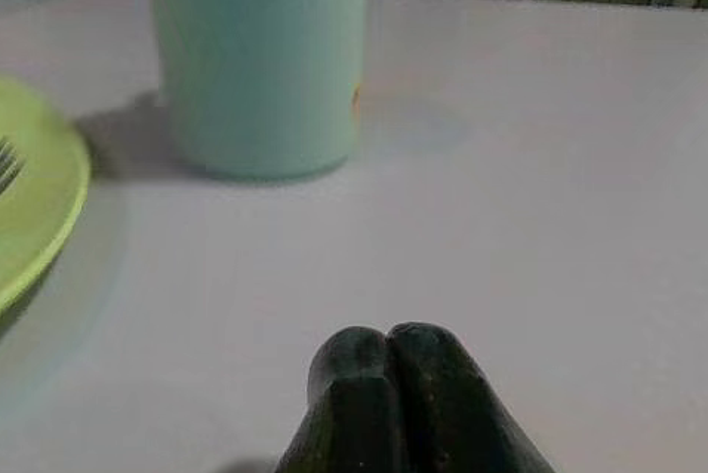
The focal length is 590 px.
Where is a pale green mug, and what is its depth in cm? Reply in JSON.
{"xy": [261, 42], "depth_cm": 20.0}
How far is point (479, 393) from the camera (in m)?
0.08
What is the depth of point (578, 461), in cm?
13.3
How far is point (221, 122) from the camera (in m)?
0.22
